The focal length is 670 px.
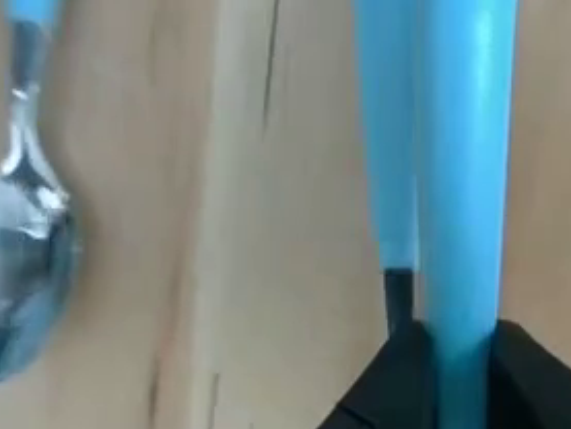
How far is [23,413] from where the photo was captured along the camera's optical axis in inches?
5.70

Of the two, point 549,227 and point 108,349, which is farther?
point 108,349

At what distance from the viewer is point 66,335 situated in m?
0.14

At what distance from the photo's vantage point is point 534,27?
113mm

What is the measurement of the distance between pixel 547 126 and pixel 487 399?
0.163ft

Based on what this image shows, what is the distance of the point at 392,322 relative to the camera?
11.8 centimetres

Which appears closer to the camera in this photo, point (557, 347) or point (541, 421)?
point (541, 421)

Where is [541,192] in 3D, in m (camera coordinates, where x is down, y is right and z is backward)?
(-0.004, 0.046, -0.114)

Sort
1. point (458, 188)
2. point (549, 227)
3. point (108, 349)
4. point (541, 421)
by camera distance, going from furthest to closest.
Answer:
point (108, 349)
point (549, 227)
point (458, 188)
point (541, 421)

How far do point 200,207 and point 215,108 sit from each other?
1.9cm

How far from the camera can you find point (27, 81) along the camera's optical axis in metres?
0.14

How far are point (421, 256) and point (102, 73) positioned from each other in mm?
74

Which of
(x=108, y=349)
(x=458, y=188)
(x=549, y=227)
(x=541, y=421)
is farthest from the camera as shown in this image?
(x=108, y=349)

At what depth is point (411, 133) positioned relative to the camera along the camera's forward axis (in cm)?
11.0

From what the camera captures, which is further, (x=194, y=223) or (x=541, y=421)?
(x=194, y=223)

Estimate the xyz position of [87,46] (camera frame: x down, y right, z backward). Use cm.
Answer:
(-3.1, -3.6, -13.6)

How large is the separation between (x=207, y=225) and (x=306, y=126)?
2.7cm

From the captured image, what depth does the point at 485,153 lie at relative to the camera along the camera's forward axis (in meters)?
0.09

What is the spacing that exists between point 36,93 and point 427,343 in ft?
0.30

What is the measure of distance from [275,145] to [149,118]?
25 mm

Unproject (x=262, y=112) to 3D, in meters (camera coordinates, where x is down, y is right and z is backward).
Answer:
(-0.019, -0.004, -0.128)

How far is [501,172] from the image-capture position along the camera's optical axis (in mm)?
93

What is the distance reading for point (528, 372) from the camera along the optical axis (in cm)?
8.2
